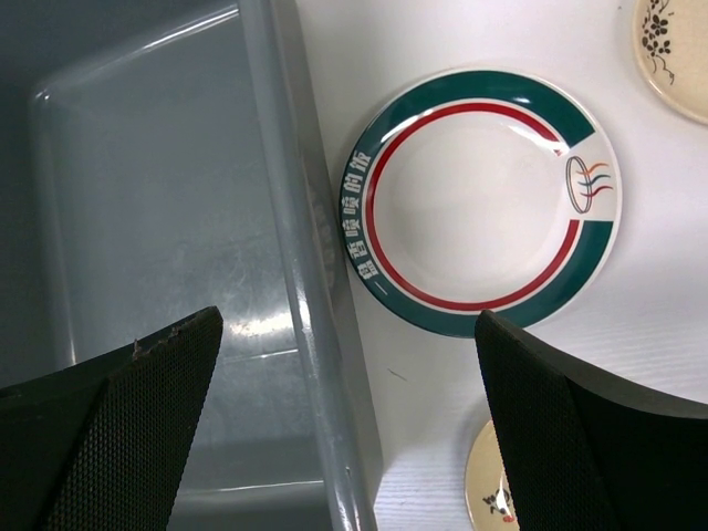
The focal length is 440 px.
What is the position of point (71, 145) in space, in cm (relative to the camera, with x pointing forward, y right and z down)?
(44.9, -30.6, -12.2)

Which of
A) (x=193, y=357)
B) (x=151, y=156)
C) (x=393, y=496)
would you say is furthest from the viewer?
(x=151, y=156)

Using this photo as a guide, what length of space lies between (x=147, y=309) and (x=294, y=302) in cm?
25.9

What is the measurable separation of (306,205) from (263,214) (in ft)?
0.535

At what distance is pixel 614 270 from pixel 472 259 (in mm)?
98

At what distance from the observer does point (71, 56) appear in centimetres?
42.9

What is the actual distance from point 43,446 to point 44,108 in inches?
20.54

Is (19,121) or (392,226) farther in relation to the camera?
(19,121)

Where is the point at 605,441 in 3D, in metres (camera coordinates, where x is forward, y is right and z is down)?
(0.069, 0.039, 0.029)

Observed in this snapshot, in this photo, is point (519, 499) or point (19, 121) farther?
point (19, 121)

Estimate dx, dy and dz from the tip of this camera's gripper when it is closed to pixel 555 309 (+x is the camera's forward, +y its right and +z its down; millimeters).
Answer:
(146, 137, 13)

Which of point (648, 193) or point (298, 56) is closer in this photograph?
point (648, 193)

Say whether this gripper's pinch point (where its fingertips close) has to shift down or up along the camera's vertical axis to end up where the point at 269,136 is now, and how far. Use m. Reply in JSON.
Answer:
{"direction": "up", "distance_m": 0.085}

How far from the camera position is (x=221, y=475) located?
383mm

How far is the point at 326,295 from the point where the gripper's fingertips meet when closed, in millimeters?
76

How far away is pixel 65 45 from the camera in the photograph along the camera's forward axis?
417 mm

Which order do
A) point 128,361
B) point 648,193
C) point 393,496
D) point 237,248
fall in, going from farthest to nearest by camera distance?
point 237,248 → point 393,496 → point 648,193 → point 128,361

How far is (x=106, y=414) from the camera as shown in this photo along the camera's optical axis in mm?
84

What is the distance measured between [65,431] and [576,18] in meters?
0.385

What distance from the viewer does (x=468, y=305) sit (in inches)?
12.72

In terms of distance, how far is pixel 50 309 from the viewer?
1.430ft

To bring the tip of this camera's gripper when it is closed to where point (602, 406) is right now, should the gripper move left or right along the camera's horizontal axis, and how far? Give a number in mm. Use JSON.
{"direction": "right", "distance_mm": 45}

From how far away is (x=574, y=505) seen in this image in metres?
0.079

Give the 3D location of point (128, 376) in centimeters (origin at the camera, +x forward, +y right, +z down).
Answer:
(9.1, -5.0, 2.4)

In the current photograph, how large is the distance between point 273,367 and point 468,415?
16.5cm

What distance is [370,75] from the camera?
0.361m

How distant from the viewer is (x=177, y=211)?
0.408m
